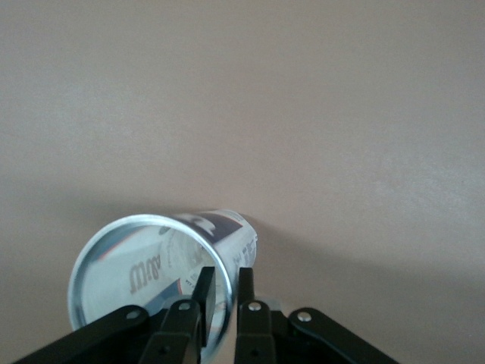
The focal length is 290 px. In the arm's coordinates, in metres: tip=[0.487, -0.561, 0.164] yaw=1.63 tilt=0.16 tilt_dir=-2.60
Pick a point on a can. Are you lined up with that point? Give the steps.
Can: at (144, 261)
Where the gripper would land: (226, 296)
Gap right in the image ≈ -0.064 m
Gap up in the image ≈ 0.012 m
Image right, in the arm's axes = (cos(yaw), sin(yaw)) = (cos(1.63), sin(1.63)) = (-0.059, 0.998)
Image up, in the arm's axes = (-sin(yaw), cos(yaw)) = (-0.998, -0.059)
Move = gap right × image right + gap up × image up = -0.064 × (-0.059, 0.998) + 0.012 × (-0.998, -0.059) = (-0.008, -0.065) m
Goal = tip + move = (0.487, -0.561) + (-0.008, -0.065) = (0.479, -0.626) m
Length of the move = √((-0.008)² + (-0.065)²) = 0.065 m
Lined up (within 0.02 m)? 0.065 ≥ 0.02, so no
